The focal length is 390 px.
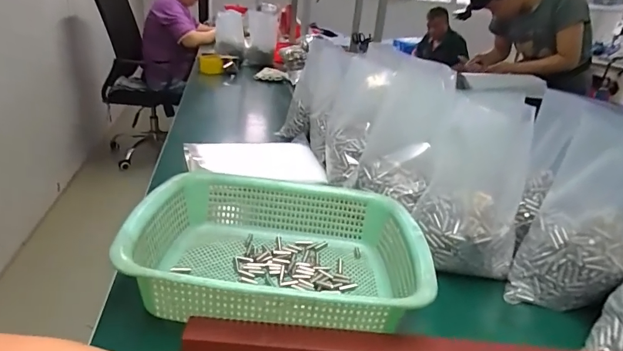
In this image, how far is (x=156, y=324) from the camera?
1.396ft

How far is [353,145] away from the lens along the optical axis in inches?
27.09

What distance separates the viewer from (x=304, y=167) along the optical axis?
81.0 cm

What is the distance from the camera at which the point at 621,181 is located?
0.396 meters

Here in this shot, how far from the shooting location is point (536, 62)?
1471mm

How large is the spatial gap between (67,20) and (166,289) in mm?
2298

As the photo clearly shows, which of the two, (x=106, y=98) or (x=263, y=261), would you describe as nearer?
(x=263, y=261)

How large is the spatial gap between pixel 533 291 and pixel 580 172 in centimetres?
15.0

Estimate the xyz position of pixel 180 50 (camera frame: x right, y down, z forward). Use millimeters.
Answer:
(-757, -719, 2270)

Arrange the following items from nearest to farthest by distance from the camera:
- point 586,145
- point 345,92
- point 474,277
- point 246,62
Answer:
point 586,145 < point 474,277 < point 345,92 < point 246,62

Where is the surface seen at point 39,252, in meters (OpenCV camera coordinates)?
(-1.295, 0.368, 1.869)

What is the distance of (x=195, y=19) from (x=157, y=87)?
1.688 feet

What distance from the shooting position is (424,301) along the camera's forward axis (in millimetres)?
331

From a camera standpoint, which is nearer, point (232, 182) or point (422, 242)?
point (422, 242)

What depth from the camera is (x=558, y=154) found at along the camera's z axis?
0.499 meters

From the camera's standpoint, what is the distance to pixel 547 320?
1.562 feet

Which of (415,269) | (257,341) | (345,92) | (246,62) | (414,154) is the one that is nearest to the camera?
(257,341)

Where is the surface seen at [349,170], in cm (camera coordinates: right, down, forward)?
(6.6, -0.9, 67.8)

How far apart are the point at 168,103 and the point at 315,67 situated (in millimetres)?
1819

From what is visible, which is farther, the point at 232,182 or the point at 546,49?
the point at 546,49

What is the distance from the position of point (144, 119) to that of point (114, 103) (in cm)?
19.2

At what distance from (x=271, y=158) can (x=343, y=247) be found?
1.113 ft

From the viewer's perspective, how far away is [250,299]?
33.9 centimetres
